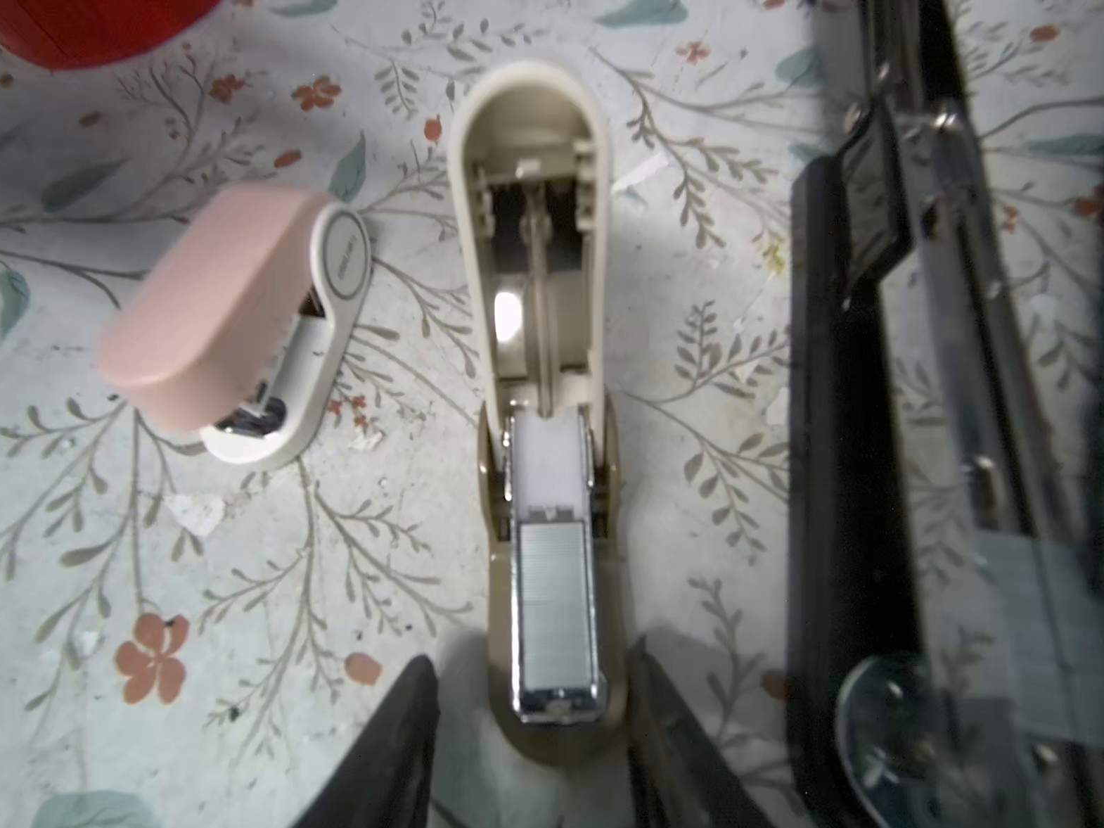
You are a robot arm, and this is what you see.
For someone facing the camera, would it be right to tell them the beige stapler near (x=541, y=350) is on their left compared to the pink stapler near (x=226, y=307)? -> Yes
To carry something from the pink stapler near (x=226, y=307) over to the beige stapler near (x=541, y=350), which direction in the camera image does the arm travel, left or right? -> Right
